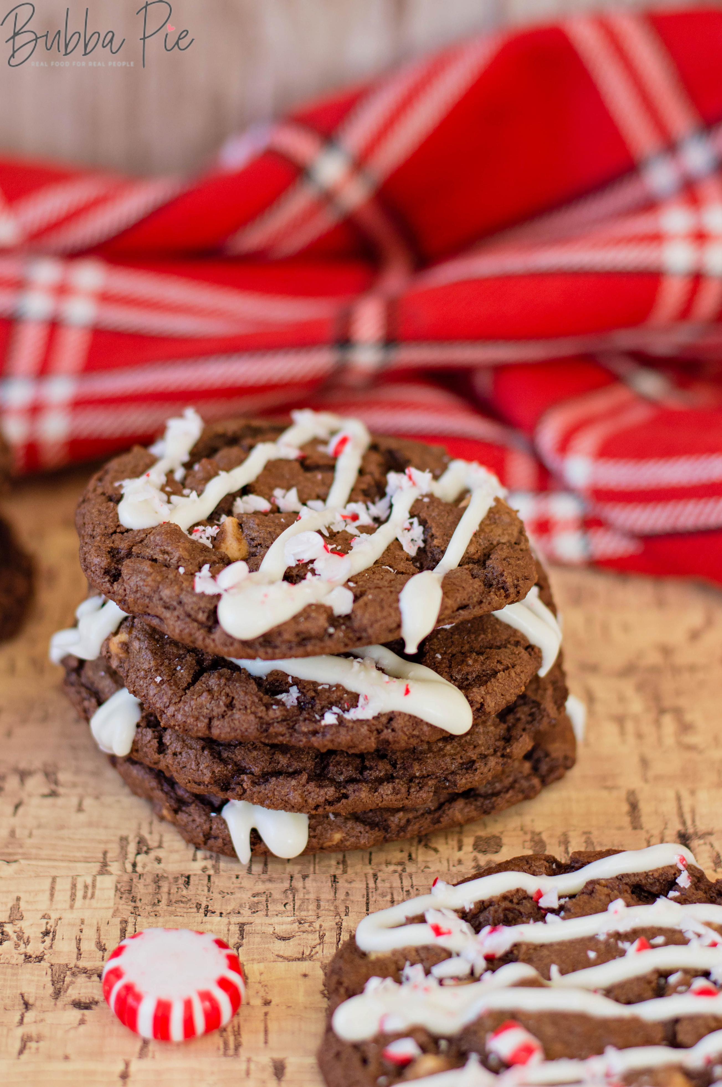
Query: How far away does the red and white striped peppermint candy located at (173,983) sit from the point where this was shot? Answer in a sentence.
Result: The camera is 10.4 in from the red and white striped peppermint candy located at (173,983).
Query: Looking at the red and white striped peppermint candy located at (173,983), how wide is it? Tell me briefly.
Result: Probably around 0.9 in.
